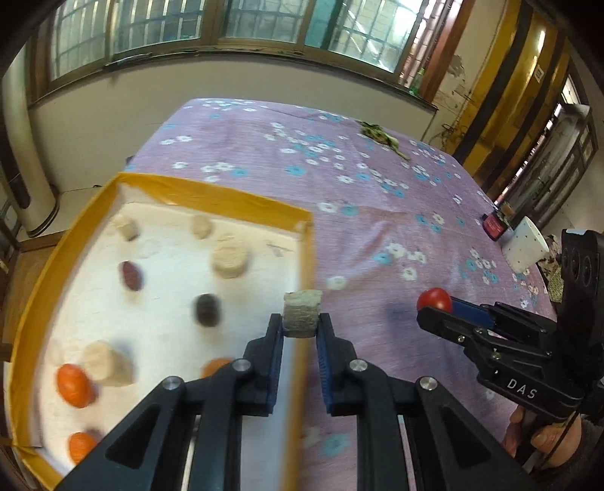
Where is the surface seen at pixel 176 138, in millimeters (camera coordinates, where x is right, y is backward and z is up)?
(-214, -325, 214)

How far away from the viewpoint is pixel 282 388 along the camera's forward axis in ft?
0.52

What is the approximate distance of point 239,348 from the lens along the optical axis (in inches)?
6.69

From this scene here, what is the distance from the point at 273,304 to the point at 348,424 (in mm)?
123

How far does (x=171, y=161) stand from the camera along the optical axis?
0.946 feet

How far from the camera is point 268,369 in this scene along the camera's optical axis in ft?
0.26

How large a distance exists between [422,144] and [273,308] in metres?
0.73

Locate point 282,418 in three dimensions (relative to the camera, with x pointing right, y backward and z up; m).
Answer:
(-0.011, -0.144, -0.119)

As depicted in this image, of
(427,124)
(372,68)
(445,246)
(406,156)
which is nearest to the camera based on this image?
(445,246)

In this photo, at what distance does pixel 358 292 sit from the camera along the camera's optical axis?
227 millimetres

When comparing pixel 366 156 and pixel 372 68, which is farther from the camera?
pixel 372 68

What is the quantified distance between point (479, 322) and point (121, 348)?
0.28 meters

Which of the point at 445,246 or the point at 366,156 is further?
the point at 366,156

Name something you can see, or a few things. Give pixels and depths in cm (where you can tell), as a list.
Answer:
- red-labelled jar (494, 226): 37.6 cm
- yellow tray (211, 195): 21.6 cm
- white block (526, 249)
- tomato (433, 299): 14.6 cm

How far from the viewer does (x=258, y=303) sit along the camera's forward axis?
0.20 m

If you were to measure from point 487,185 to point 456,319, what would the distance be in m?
1.61

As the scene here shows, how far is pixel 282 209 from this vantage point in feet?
0.73

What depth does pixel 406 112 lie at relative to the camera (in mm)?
1078
